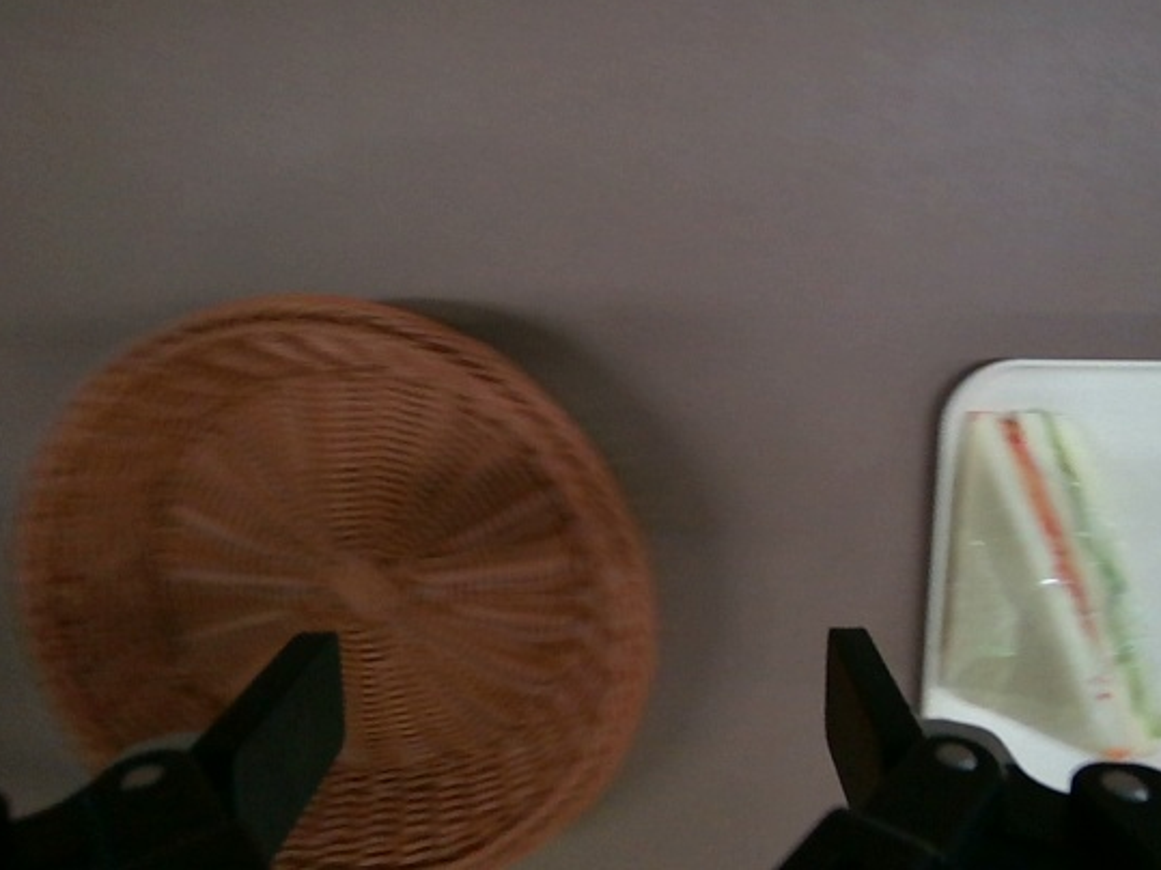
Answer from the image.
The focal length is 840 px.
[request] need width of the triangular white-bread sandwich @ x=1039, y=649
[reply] 90 mm.
